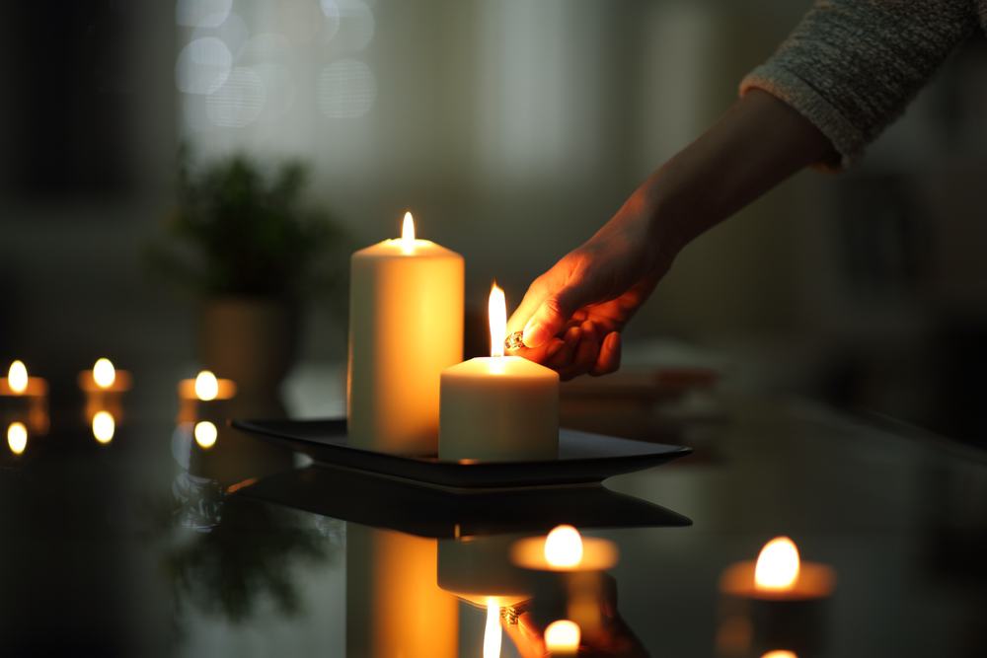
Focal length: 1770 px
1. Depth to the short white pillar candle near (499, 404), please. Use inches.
~42 in
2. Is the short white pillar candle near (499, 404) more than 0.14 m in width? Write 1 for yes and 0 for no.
0
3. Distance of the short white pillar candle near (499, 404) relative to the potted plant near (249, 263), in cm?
~72 cm
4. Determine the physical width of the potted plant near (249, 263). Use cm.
~19 cm
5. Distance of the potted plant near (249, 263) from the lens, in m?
~1.74 m
